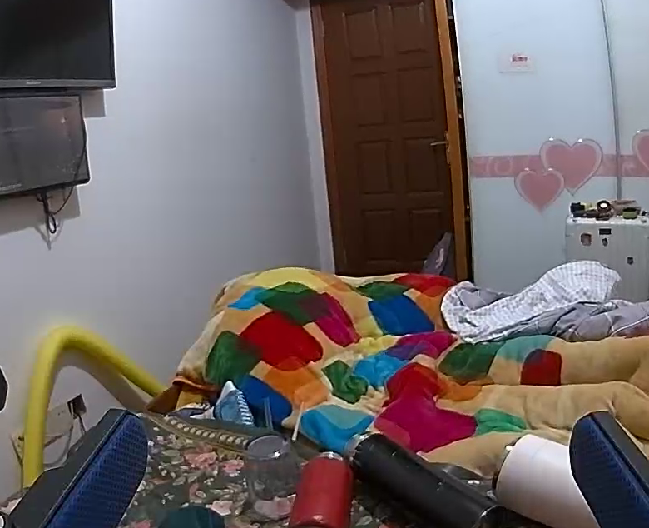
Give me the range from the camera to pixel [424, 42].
Measured from the camera, pixel [424, 42] is 2.75 meters away.

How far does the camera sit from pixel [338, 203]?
The distance from the camera to pixel [338, 203] comes out to 3.23 meters.

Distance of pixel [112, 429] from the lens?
Pixel [112, 429] sits 0.10 meters from the camera.

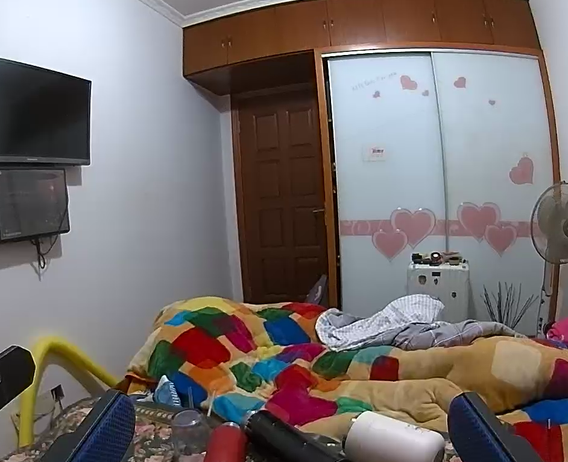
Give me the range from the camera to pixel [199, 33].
Measured from the camera, pixel [199, 33] is 2.57 meters away.

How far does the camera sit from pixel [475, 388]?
The distance from the camera to pixel [475, 388] comes out to 0.72 meters.

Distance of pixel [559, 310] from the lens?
Pixel [559, 310] sits 1.89 meters from the camera.

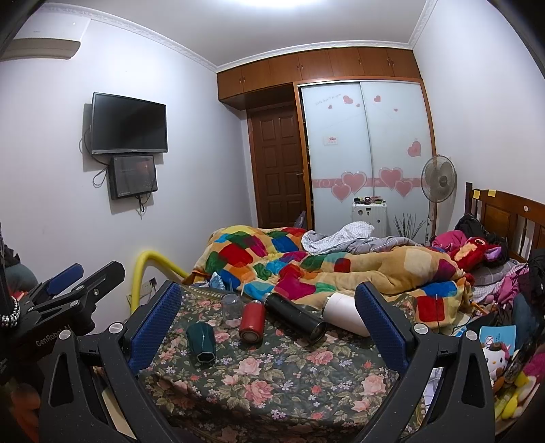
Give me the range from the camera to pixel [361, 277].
Measured from the camera, pixel [361, 277] is 0.78 meters away.

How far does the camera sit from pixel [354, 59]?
The distance from the camera to pixel [354, 59] comes out to 1.69 meters.

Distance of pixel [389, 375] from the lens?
Pixel [389, 375] sits 0.30 meters from the camera.

